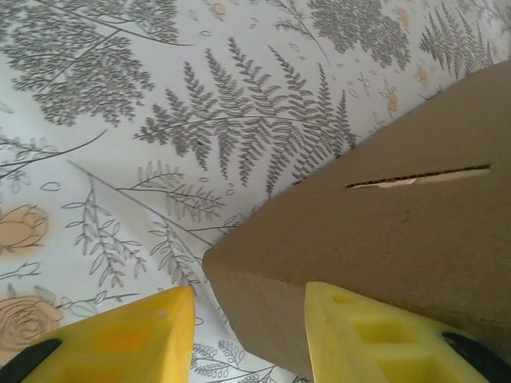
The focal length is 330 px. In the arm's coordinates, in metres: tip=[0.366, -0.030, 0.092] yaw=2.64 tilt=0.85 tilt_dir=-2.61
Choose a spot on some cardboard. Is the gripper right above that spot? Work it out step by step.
Cardboard: at (363, 244)
Spot straight below the gripper: (169, 286)
Gap right in the image ≈ 0.037 m
Gap up in the image ≈ 0.017 m
Image right, in the arm's axes = (cos(yaw), sin(yaw)) = (cos(2.64), sin(2.64)) = (-0.877, 0.481)
Image up, in the arm's axes = (-sin(yaw), cos(yaw)) = (-0.481, -0.877)
Move = gap right · image right + gap up · image up = 0.037 · (-0.877, 0.481) + 0.017 · (-0.481, -0.877) = (-0.041, 0.003) m
Goal = tip + move = (0.366, -0.030) + (-0.041, 0.003) = (0.325, -0.027) m
Length of the move = √((-0.041)² + 0.003²) = 0.041 m
Lined up (within 0.02 m)? 0.041 ≥ 0.02, so no
